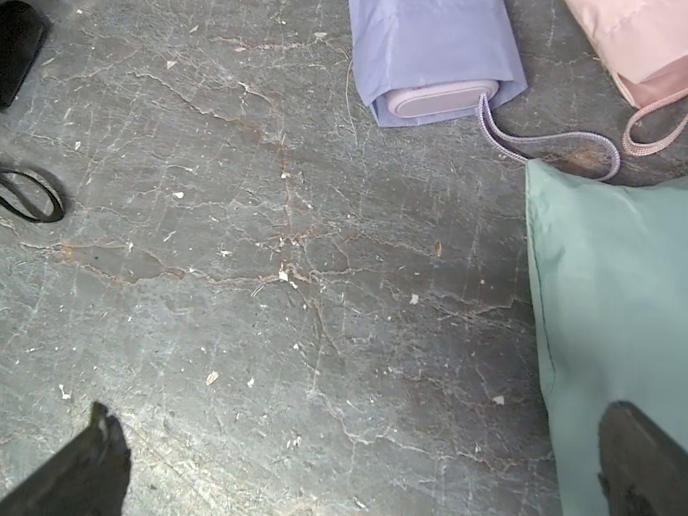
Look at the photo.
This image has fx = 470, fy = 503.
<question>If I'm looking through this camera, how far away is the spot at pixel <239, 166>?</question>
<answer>around 0.252 m</answer>
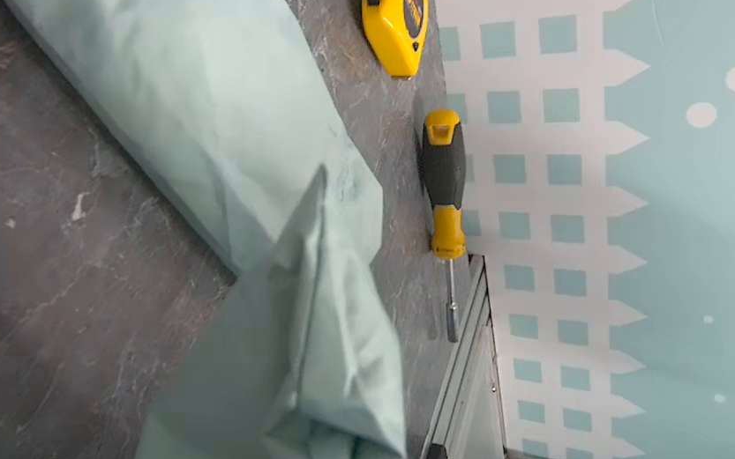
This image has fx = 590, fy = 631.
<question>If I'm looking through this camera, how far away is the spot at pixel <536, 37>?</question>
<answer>around 0.508 m</answer>
